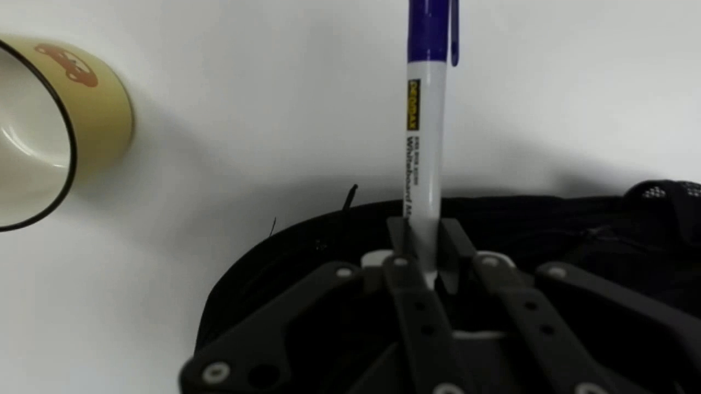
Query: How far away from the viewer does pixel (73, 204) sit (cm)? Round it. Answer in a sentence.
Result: I'd estimate 28 cm.
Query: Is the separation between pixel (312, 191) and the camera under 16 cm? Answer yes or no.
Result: no
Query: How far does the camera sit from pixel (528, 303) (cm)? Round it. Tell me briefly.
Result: Around 10 cm.
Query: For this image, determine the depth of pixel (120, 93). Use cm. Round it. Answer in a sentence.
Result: It's about 25 cm away.
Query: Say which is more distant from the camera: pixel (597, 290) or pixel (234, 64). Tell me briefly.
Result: Pixel (234, 64), I'd say.
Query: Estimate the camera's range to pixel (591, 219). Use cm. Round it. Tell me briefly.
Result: 26 cm, roughly.
